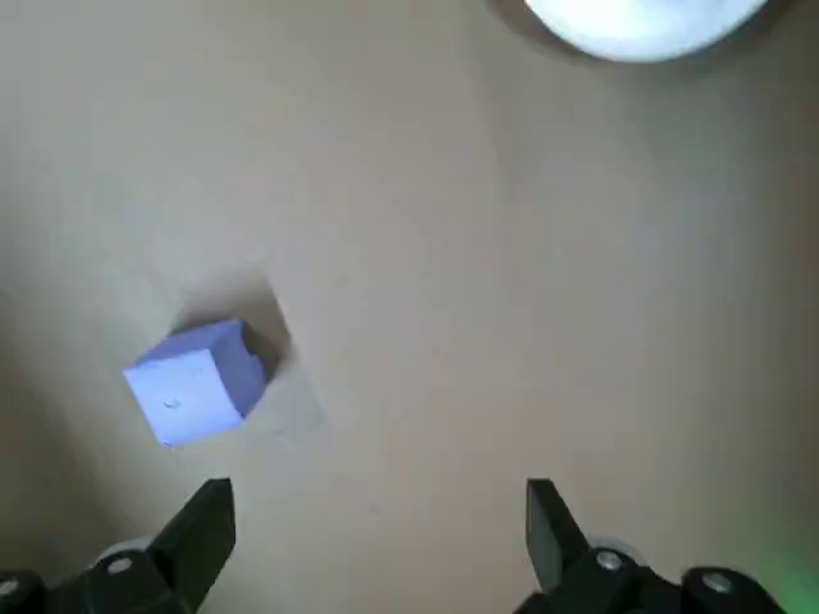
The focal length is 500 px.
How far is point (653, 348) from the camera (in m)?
0.371
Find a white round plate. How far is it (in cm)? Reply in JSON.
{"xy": [623, 31], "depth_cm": 29.5}
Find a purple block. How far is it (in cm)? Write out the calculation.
Position in the image: (197, 384)
Edge pixels: (142, 408), (255, 357)
Size in the image = √((255 − 142)² + (408 − 357)²) = 124 px
Actual size ≈ 7.9 cm
Distance from the camera = focal length × actual size ÷ size in the image = 500 × 7.9 ÷ 124 = 31.9 cm
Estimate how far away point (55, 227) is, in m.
0.339
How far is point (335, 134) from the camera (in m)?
0.323
